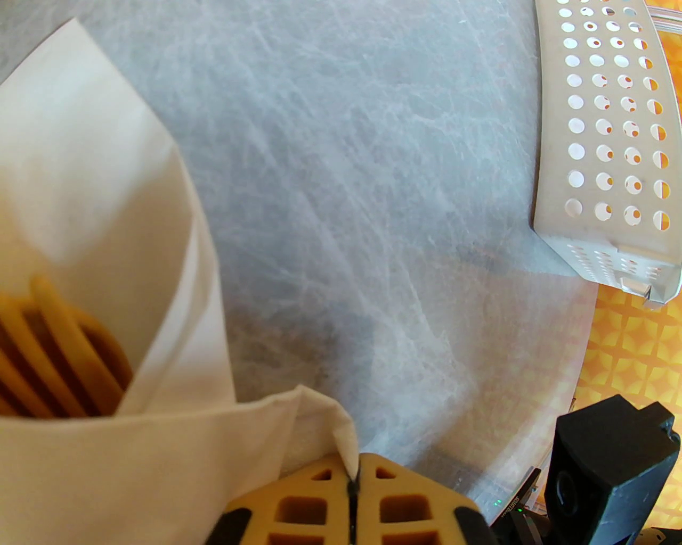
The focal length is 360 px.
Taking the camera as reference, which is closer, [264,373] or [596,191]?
[264,373]

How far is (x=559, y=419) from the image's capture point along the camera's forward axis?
9.8cm

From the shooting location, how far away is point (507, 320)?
6.14 inches

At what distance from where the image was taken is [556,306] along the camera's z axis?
0.226m

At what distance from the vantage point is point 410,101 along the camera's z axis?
0.085 metres

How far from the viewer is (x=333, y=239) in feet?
0.253

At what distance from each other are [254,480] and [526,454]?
1.074 feet

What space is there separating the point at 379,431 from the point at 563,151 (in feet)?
0.501

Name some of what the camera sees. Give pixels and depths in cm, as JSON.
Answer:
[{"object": "paper napkin", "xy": [107, 213], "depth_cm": 4.4}, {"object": "tan utensils", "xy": [59, 346], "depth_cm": 3.9}]

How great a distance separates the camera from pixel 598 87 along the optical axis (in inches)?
4.77

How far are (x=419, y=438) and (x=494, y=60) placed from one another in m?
0.153

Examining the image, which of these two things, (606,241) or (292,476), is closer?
(292,476)

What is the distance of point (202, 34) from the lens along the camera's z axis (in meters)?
0.047

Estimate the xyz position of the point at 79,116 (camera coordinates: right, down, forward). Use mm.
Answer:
(-40, -25, 37)

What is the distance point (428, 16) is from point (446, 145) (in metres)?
0.045

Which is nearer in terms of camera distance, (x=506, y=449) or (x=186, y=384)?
(x=186, y=384)

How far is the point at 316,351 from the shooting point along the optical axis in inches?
3.14

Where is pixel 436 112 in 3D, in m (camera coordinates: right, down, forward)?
(0.028, -0.050, 0.093)
